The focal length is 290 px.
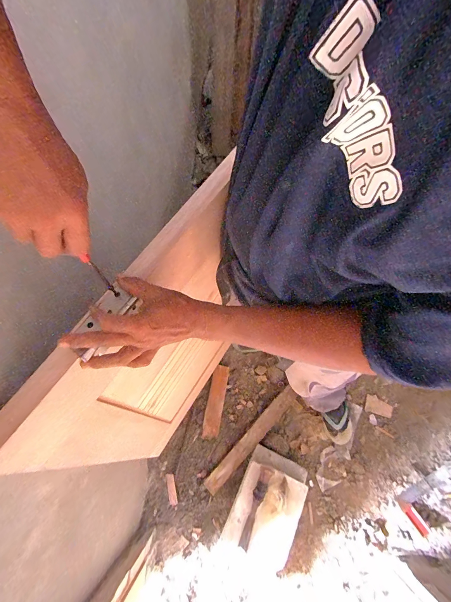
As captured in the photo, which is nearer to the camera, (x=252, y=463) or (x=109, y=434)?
(x=109, y=434)

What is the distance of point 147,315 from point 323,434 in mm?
1077

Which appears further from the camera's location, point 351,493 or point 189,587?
point 351,493

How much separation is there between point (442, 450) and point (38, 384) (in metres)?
1.337

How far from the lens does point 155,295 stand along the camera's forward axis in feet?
1.257

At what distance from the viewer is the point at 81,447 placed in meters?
0.492

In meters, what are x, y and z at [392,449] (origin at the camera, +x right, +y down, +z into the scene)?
(0.631, 0.564, 1.111)

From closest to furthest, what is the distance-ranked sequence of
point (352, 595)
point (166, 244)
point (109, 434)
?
1. point (166, 244)
2. point (109, 434)
3. point (352, 595)

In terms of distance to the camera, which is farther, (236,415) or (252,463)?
(236,415)

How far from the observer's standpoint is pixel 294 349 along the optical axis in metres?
0.359

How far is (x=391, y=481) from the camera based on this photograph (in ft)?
3.404

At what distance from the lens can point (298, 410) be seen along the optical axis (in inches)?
48.13

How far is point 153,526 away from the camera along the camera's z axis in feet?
3.188

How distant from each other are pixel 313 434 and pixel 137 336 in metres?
1.056

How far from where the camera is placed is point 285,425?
1.169 metres

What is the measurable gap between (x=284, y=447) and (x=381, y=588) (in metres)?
0.476

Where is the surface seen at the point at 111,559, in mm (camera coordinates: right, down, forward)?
(-287, 651, 731)

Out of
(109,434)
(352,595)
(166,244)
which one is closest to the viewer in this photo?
(166,244)

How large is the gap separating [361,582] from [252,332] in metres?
1.093

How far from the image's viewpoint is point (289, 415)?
1.200 metres

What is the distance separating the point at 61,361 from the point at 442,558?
1264mm

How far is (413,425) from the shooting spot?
1.177 m

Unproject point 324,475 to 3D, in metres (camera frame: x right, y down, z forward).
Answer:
(0.362, 0.640, 1.073)
